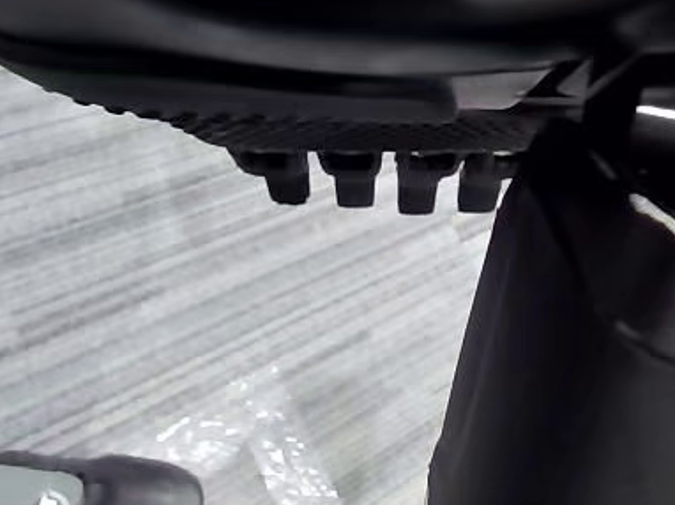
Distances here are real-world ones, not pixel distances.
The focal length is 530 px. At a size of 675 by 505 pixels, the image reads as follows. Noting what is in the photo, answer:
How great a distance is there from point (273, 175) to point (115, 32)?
65 millimetres

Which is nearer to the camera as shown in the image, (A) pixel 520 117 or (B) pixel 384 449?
(A) pixel 520 117

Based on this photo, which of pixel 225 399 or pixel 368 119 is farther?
pixel 225 399

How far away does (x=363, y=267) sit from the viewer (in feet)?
2.120

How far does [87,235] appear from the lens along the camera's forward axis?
0.576 meters

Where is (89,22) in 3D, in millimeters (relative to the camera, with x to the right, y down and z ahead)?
(-25, -23, 56)

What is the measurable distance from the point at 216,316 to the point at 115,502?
0.647 ft

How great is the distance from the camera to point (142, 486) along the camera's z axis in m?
0.466

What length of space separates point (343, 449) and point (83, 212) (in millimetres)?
379

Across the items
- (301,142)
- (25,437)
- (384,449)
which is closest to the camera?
(301,142)

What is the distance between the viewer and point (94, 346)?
559 mm

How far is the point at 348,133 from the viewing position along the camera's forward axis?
85mm

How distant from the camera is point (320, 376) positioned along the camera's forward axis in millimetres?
610

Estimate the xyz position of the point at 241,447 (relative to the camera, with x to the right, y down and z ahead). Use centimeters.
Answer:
(-10.1, 20.9, 57.8)

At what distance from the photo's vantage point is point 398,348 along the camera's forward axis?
640 mm

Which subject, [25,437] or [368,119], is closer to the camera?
[368,119]

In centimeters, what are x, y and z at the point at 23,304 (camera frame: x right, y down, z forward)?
(-30.5, 5.1, 55.3)

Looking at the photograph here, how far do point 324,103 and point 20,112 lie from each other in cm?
62.2

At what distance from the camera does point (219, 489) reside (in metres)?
0.568

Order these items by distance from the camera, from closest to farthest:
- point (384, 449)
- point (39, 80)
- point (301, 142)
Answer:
point (39, 80) < point (301, 142) < point (384, 449)

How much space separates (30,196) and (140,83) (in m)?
0.582

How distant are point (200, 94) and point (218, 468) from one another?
57.0 cm

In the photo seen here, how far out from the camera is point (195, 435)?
22.30 inches
